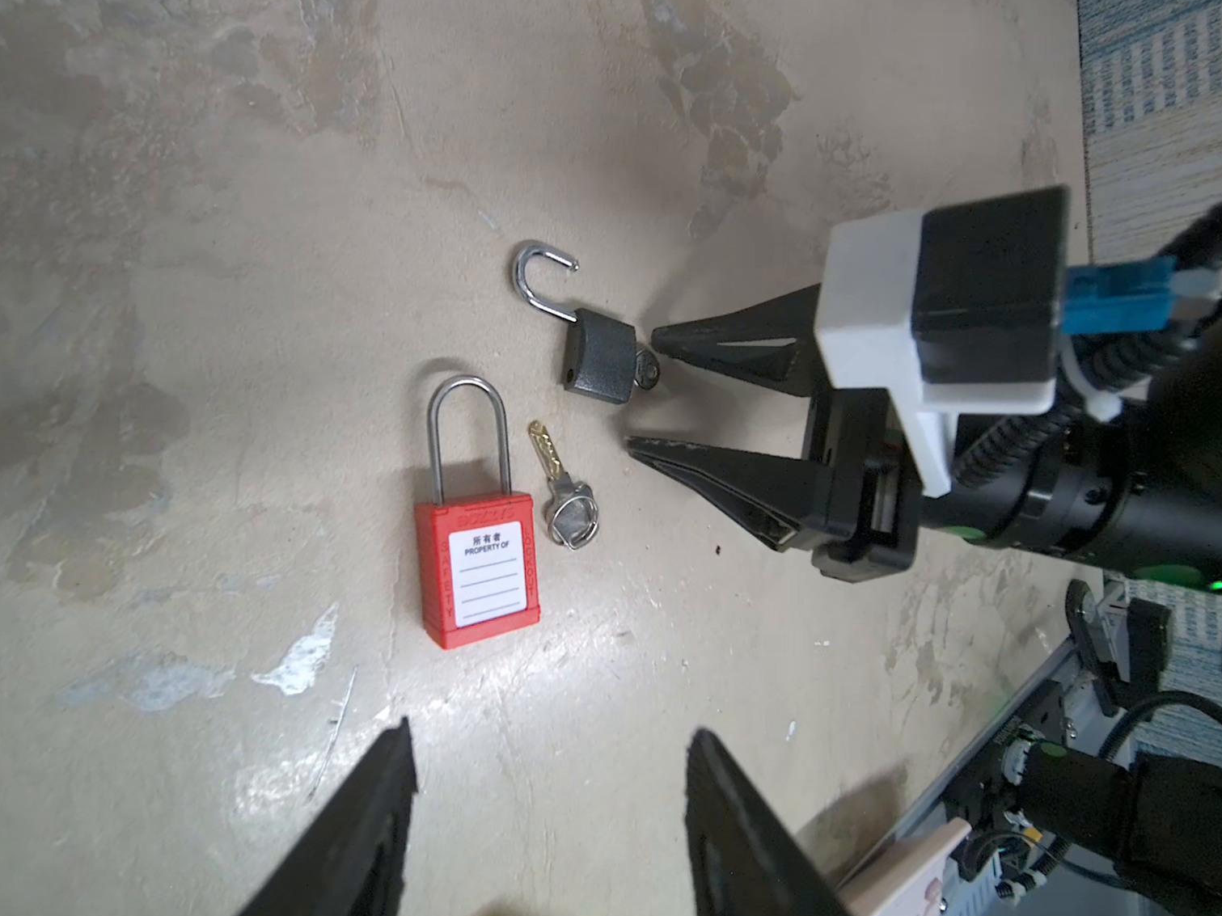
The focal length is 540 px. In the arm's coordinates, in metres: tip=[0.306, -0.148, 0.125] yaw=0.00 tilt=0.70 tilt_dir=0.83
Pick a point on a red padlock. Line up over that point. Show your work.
Red padlock: pixel (481, 571)
Where the gripper would land: (385, 618)
Offset right in the image ~ 0.028 m
Offset up in the image ~ 0.016 m
Image right, in the arm's axes = (cos(yaw), sin(yaw)) = (cos(0.00), sin(0.00)) = (1.000, 0.000)
Image up, in the arm's axes = (-sin(yaw), cos(yaw)) = (0.000, 1.000)
Move = offset right * image right + offset up * image up = 0.028 * (1.000, 0.000) + 0.016 * (0.000, 1.000) = (0.028, 0.016) m
Target = tip + move = (0.306, -0.148) + (0.028, 0.016) = (0.334, -0.132) m
Length of the move = sqrt(0.028**2 + 0.016**2) = 0.032 m
Lined up already (within 0.02 m)? 0.032 >= 0.02, so no
